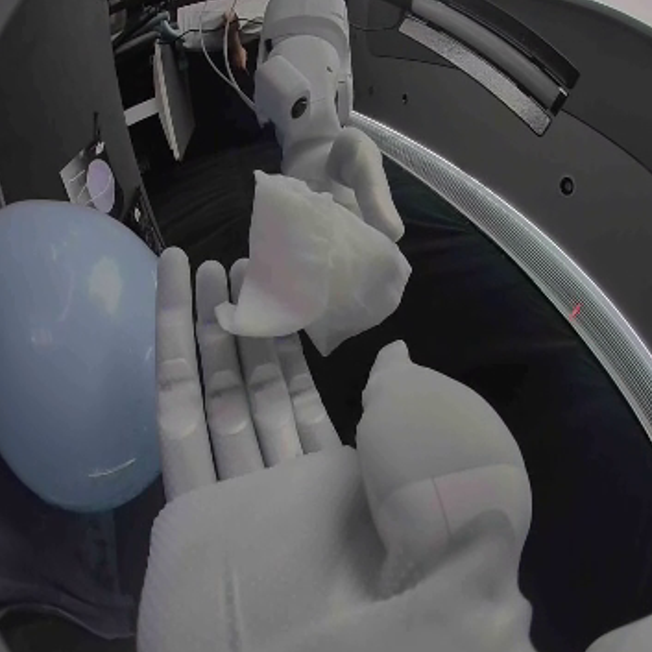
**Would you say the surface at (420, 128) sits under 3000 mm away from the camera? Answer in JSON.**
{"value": true}

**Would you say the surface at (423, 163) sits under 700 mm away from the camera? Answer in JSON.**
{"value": false}

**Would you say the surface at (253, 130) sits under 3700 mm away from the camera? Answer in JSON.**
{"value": true}

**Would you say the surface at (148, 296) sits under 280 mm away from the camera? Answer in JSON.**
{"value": true}

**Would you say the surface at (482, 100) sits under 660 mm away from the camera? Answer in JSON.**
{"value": false}

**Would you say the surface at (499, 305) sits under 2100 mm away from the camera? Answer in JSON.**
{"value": true}

